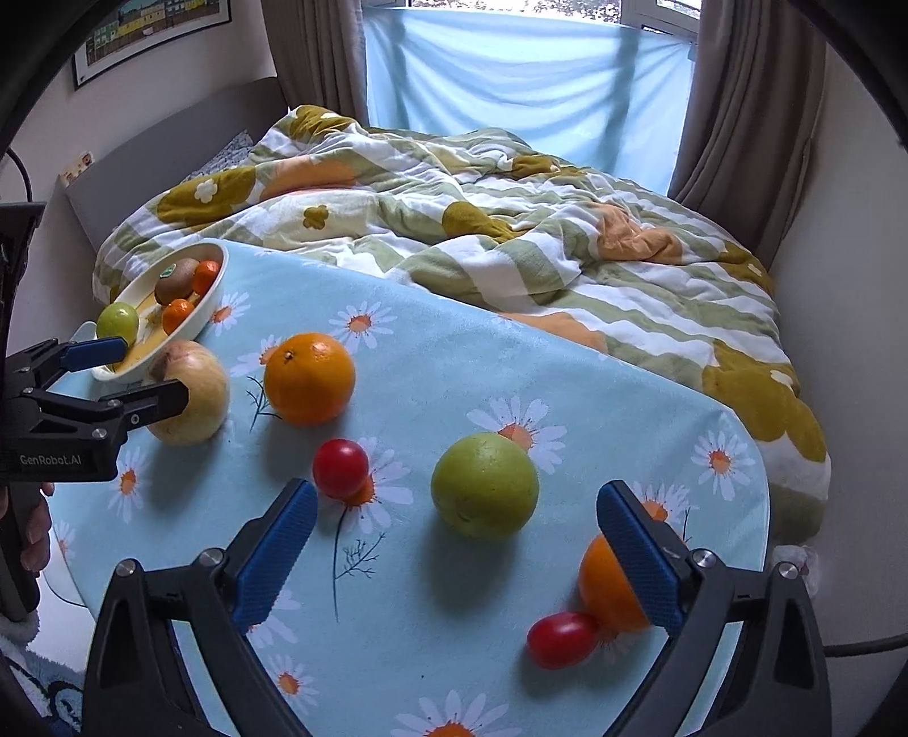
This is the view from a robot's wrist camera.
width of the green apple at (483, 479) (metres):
0.049
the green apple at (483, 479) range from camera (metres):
0.144
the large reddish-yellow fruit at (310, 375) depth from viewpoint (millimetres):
179
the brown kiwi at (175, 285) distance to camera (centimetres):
26.0
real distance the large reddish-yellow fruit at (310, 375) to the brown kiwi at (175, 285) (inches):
9.6
